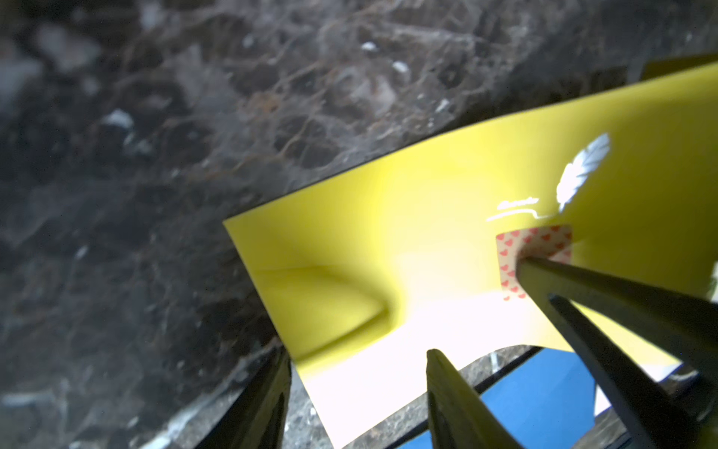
which one is more distant point (61, 84) or point (154, 408) Answer: Point (154, 408).
How far do you reckon point (60, 185) is from point (111, 216) in mm? Answer: About 12 mm.
Am I right that point (493, 269) is closer to the camera than point (260, 140), or not? (Y/N) Answer: N.
